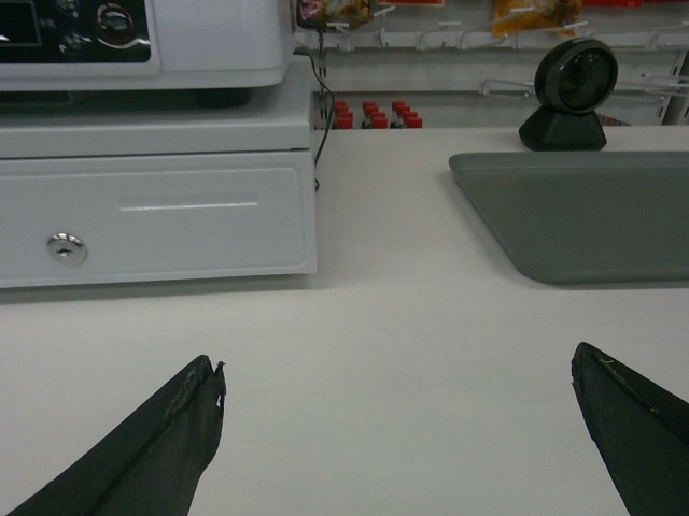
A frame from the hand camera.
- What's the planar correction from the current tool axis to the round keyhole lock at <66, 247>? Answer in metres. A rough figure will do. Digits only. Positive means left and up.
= [+0.17, -0.05]
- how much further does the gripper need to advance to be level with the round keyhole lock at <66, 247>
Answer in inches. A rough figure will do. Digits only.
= 6
